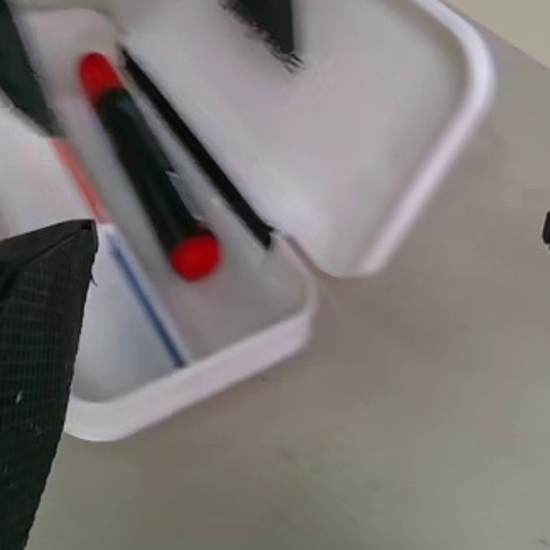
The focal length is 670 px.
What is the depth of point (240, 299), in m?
0.225
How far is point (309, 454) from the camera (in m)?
0.188
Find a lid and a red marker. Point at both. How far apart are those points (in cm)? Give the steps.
Lid: at (301, 122), depth ≈ 23.6 cm
Red marker: at (191, 247), depth ≈ 22.6 cm
Difference in the image plane ≈ 5.7 cm
Depth difference = 23.6 − 22.6 = 1.0 cm
Straight-line distance = √(difference in the image plane² + depth difference²) = √(5.7² + 1.0²) = 5.8 cm
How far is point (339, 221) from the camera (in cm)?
22.5
